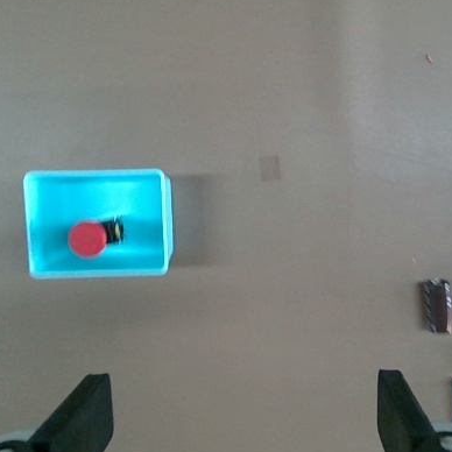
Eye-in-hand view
From the hand's current position, the red button is to the left.
Moving straight along its axis, the tool tip reaches the level of the red button after 286 millimeters.
As shown by the wrist cam, the gripper reaches the red button in aim by moving up.
